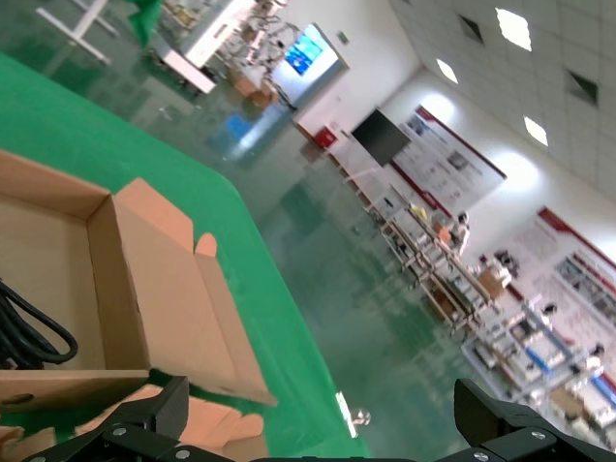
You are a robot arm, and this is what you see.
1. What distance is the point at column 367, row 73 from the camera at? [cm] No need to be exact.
About 625 centimetres
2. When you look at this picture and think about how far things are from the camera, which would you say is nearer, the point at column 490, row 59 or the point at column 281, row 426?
The point at column 281, row 426
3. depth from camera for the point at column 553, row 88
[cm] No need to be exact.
About 404 centimetres
